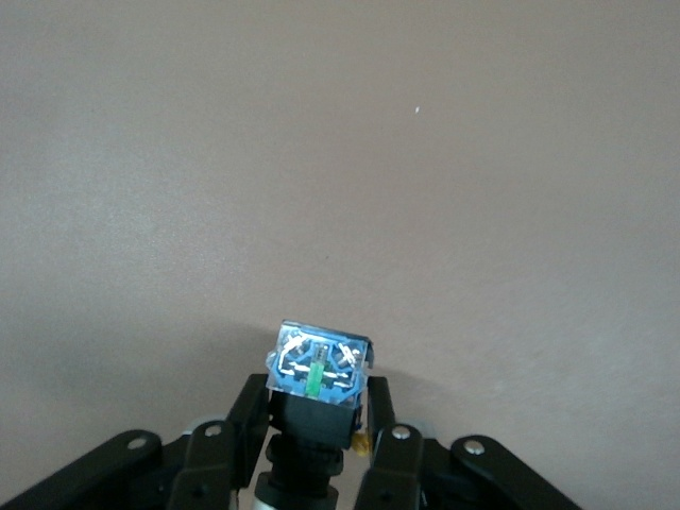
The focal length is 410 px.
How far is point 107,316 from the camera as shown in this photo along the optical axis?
0.729ft

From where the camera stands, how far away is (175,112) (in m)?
0.25

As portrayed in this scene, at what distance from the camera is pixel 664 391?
207 millimetres

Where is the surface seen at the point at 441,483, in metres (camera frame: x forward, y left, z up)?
(0.106, -0.025, -0.058)

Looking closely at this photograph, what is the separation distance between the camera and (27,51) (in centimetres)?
26.1

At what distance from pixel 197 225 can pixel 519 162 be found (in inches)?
7.38

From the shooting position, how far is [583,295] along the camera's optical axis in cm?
21.8

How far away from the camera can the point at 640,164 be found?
234mm

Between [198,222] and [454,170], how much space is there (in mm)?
149

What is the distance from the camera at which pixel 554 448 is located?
0.664 feet

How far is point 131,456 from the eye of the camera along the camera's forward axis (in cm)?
10.3

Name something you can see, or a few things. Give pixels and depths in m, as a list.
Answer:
- button (318, 376): 0.145 m

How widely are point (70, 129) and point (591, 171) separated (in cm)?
30.9

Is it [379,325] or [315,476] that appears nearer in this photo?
[315,476]

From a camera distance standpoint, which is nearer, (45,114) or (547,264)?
(547,264)

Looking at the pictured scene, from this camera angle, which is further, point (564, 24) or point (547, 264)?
point (564, 24)

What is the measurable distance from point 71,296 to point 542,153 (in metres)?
0.28

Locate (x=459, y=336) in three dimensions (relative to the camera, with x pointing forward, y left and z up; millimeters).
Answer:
(216, -61, -40)
